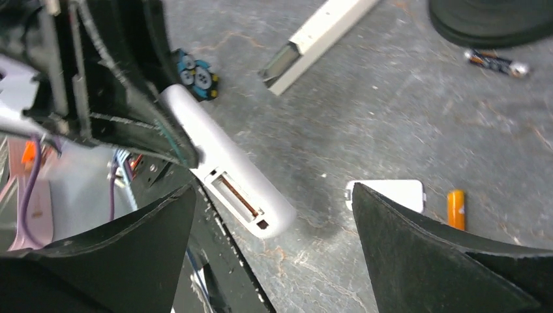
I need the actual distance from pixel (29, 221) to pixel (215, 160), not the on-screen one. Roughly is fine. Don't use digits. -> Fifty-eight centimetres.
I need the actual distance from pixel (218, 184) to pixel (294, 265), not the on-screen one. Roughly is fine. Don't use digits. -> Twelve centimetres.
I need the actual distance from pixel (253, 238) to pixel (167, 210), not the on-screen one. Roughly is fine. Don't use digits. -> Twenty centimetres.
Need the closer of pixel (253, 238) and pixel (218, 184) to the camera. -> Pixel (218, 184).
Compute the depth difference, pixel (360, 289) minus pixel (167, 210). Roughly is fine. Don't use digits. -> Twelve centimetres.
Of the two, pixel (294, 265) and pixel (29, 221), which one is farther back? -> Pixel (29, 221).
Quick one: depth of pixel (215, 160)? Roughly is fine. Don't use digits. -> Twenty-one centimetres.
